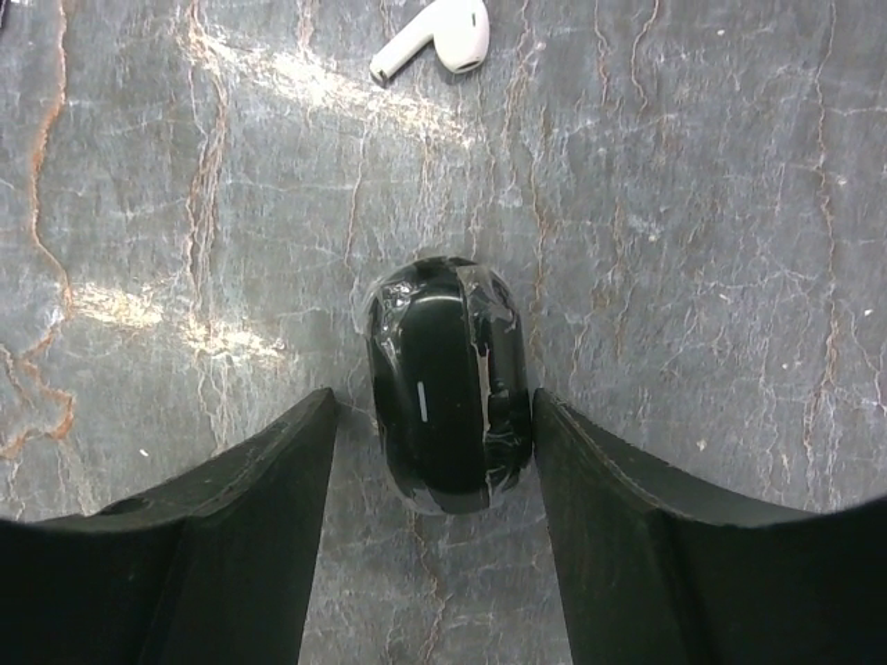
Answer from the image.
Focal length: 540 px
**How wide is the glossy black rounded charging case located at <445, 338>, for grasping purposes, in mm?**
Approx. 39 millimetres.

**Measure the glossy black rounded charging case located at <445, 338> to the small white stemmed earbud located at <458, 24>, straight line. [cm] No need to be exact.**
Approx. 8 centimetres.

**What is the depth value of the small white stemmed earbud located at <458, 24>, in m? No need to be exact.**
Approx. 0.13 metres.

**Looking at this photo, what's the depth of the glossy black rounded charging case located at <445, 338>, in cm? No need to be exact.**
Approx. 13 centimetres.

